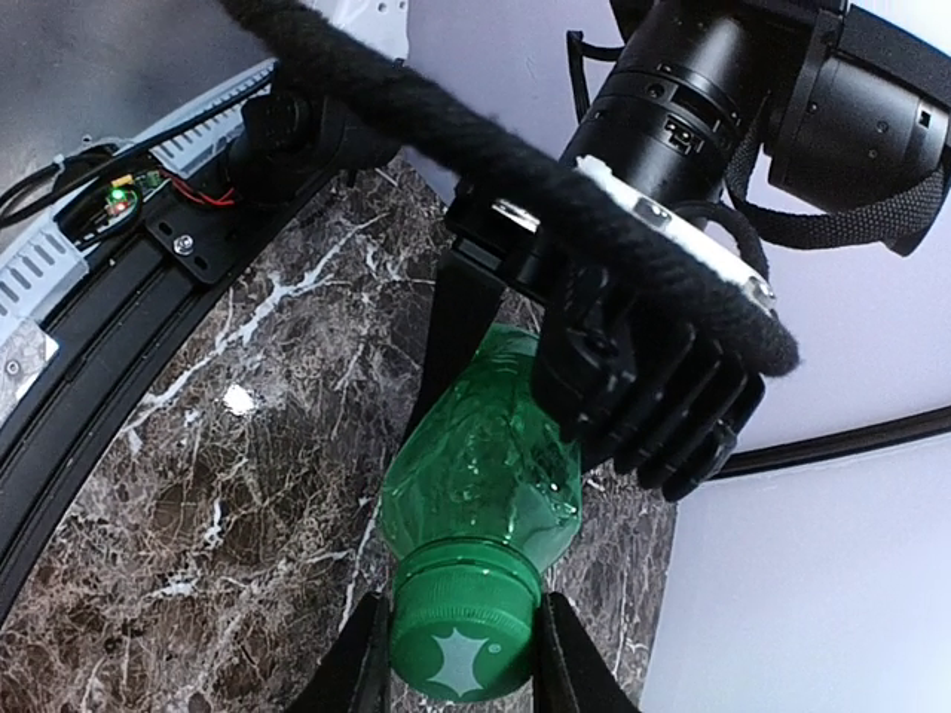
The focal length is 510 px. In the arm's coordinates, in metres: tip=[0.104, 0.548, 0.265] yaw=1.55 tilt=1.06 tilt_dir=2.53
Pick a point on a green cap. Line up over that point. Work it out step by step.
Green cap: at (461, 642)
Where the gripper would land: (463, 615)
Offset right in the picture ~ -0.008 m
Offset up in the picture ~ -0.004 m
Picture right, in the arm's axes = (cos(yaw), sin(yaw)) = (cos(1.55), sin(1.55)) = (0.021, 1.000)
Picture up, in the arm's axes = (-sin(yaw), cos(yaw)) = (-1.000, 0.021)
Move = offset right * picture right + offset up * picture up = -0.008 * (0.021, 1.000) + (-0.004) * (-1.000, 0.021) = (0.004, -0.008) m
New position = tip + move = (0.104, 0.548) + (0.004, -0.008) = (0.108, 0.540) m
Distance to move = sqrt(0.004**2 + (-0.008)**2) = 0.009 m
Already lined up (within 0.02 m)? 0.009 < 0.02, so yes
